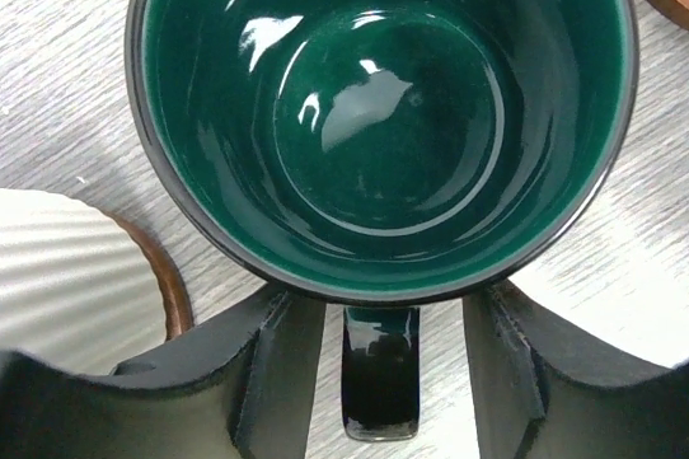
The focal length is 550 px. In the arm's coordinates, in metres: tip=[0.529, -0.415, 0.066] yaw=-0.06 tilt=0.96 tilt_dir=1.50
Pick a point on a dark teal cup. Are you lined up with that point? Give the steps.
Dark teal cup: at (380, 46)
Spot straight below the gripper: (392, 267)
Offset right in the image ≈ -0.002 m
Offset up in the image ≈ 0.057 m
Image right, in the arm's axes = (cos(yaw), sin(yaw)) = (cos(-0.06), sin(-0.06)) = (0.998, -0.060)
Image up, in the arm's axes = (-sin(yaw), cos(yaw)) = (0.060, 0.998)
Move = offset right * image right + offset up * image up = -0.002 * (0.998, -0.060) + 0.057 * (0.060, 0.998) = (0.001, 0.057) m
New position = tip + move = (0.529, -0.415) + (0.001, 0.057) = (0.530, -0.358) m
Distance to move = sqrt(0.001^2 + 0.057^2) = 0.057 m
Lined up (within 0.02 m)? 0.057 >= 0.02, so no
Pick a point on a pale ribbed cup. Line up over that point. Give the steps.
Pale ribbed cup: at (6, 268)
Spot straight below the gripper: (392, 267)
Offset right in the image ≈ -0.077 m
Offset up in the image ≈ 0.001 m
Image right, in the arm's axes = (cos(yaw), sin(yaw)) = (cos(-0.06), sin(-0.06)) = (0.998, -0.060)
Image up, in the arm's axes = (-sin(yaw), cos(yaw)) = (0.060, 0.998)
Move = offset right * image right + offset up * image up = -0.077 * (0.998, -0.060) + 0.001 * (0.060, 0.998) = (-0.077, 0.006) m
New position = tip + move = (0.529, -0.415) + (-0.077, 0.006) = (0.452, -0.409) m
Distance to move = sqrt((-0.077)^2 + 0.006^2) = 0.077 m
Lined up already (within 0.02 m)? 0.077 >= 0.02, so no
